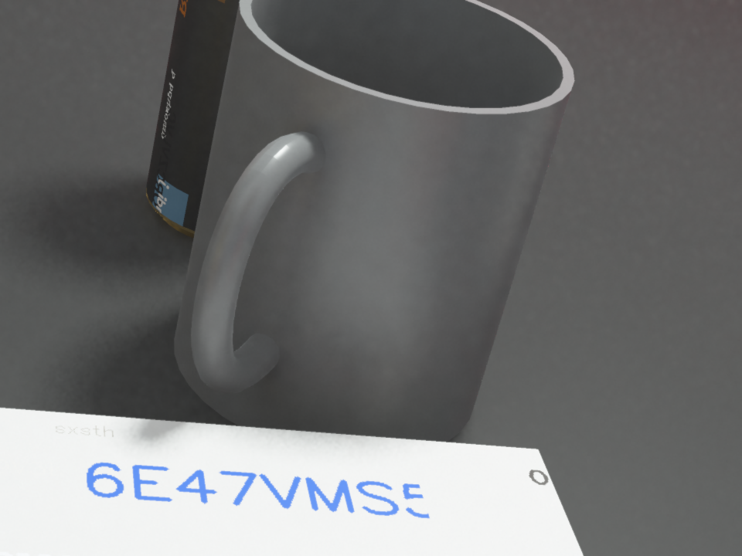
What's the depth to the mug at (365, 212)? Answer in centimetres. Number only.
39.8
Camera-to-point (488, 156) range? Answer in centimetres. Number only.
39.6
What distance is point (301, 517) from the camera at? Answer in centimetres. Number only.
36.8
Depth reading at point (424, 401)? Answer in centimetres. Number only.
43.3
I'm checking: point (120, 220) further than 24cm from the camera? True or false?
True.
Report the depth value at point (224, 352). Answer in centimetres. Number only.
38.9
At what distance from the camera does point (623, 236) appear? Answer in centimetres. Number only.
59.1
